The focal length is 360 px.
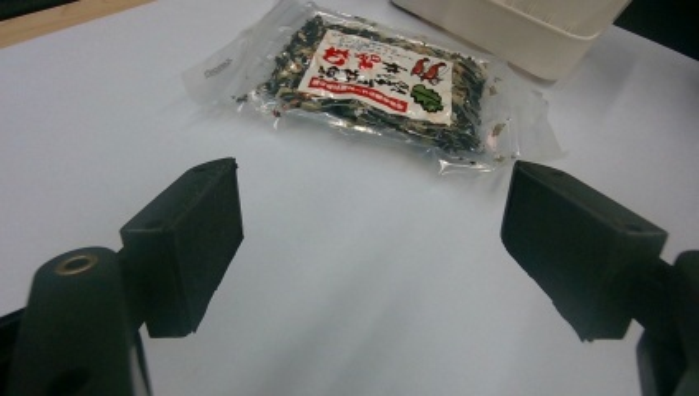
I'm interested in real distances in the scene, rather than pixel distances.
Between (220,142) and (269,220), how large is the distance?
0.073 metres

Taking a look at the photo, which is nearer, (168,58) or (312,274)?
(312,274)

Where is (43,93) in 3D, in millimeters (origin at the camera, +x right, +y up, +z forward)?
(-216, 74, 250)

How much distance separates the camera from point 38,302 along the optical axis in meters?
0.057

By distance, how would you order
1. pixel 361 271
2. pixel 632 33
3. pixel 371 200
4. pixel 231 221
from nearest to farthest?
1. pixel 231 221
2. pixel 361 271
3. pixel 371 200
4. pixel 632 33

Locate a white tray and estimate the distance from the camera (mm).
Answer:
(530, 27), 323 mm

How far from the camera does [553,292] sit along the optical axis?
0.280 ft

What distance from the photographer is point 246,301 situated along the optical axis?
0.604 feet

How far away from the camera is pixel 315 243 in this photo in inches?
8.32

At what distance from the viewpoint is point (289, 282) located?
194 mm

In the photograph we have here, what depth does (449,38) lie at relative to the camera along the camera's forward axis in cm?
38.1

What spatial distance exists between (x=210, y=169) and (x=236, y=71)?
209 mm

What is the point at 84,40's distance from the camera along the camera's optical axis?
292mm

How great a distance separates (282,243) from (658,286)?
0.172m

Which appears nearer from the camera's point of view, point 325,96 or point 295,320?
point 295,320

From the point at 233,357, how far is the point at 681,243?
31.0cm

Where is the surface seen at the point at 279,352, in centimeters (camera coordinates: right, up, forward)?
(-3.4, -7.4, 17.2)

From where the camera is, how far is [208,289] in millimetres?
82
